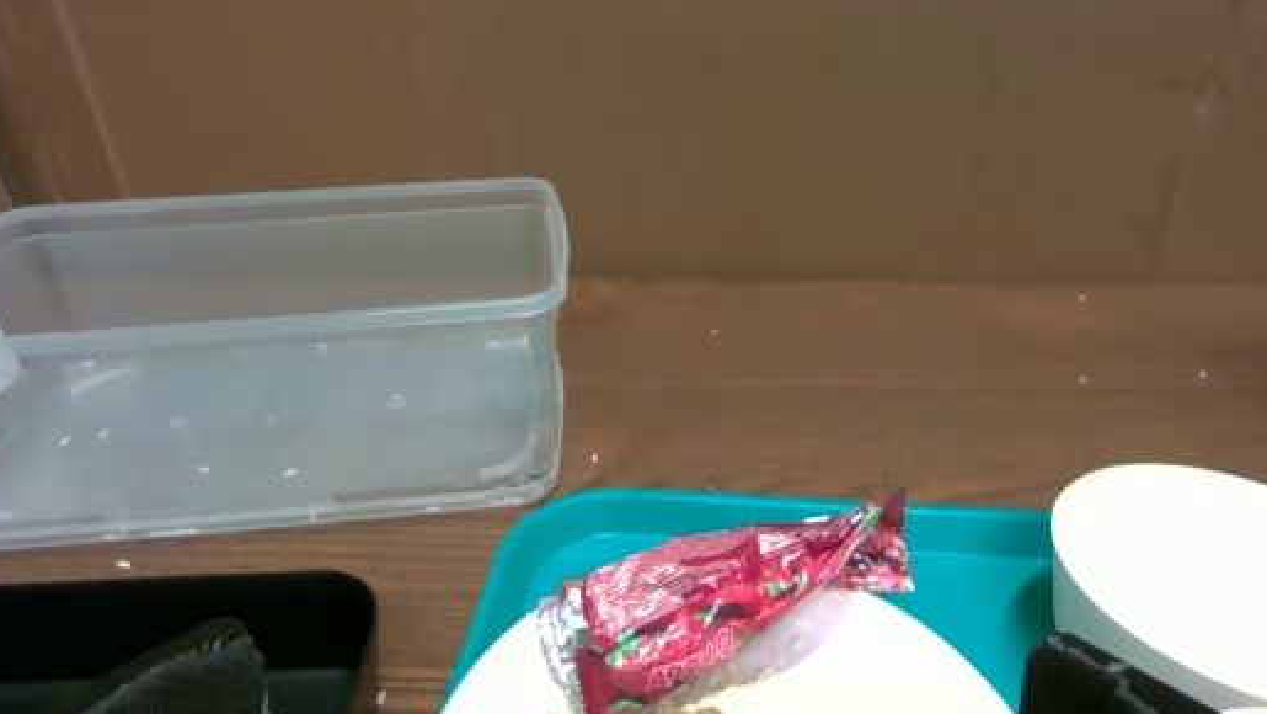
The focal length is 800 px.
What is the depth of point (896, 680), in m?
0.277
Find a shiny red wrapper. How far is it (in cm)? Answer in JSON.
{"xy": [660, 614], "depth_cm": 25.3}
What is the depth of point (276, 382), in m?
0.334
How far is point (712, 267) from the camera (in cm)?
61.0
